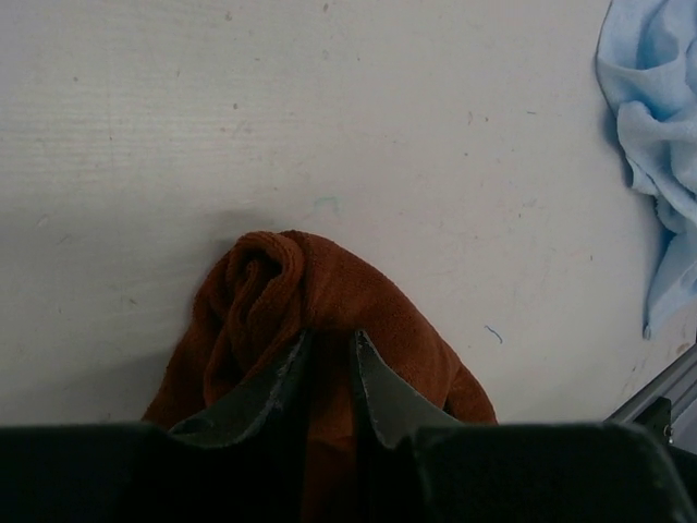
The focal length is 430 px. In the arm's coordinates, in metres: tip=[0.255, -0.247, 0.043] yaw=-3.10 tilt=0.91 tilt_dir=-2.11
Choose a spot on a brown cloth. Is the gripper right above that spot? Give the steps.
Brown cloth: at (284, 283)
Where the gripper would land: (332, 335)
Gap right in the image ≈ -0.018 m
Gap up in the image ≈ 0.020 m
Image right, in the arm's axes = (cos(yaw), sin(yaw)) = (cos(-3.10), sin(-3.10)) = (-0.999, -0.042)
Image up, in the arm's axes = (-sin(yaw), cos(yaw)) = (0.042, -0.999)
Move = gap right · image right + gap up · image up = -0.018 · (-0.999, -0.042) + 0.020 · (0.042, -0.999) = (0.019, -0.019) m
New position = tip + move = (0.255, -0.247) + (0.019, -0.019) = (0.274, -0.266) m
Length of the move = √(0.019² + (-0.019)²) = 0.027 m
Lined up (within 0.02 m)? 0.027 ≥ 0.02, so no
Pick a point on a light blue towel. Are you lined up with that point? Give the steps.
Light blue towel: at (647, 53)
Where the gripper would land: (332, 335)
Gap right in the image ≈ 0.308 m
Gap up in the image ≈ 0.167 m
Image right, in the arm's axes = (cos(yaw), sin(yaw)) = (cos(-3.10), sin(-3.10)) = (-0.999, -0.042)
Image up, in the arm's axes = (-sin(yaw), cos(yaw)) = (0.042, -0.999)
Move = gap right · image right + gap up · image up = 0.308 · (-0.999, -0.042) + 0.167 · (0.042, -0.999) = (-0.301, -0.180) m
New position = tip + move = (0.255, -0.247) + (-0.301, -0.180) = (-0.046, -0.427) m
Length of the move = √((-0.301)² + (-0.180)²) = 0.351 m
Lined up (within 0.02 m)? 0.351 ≥ 0.02, so no
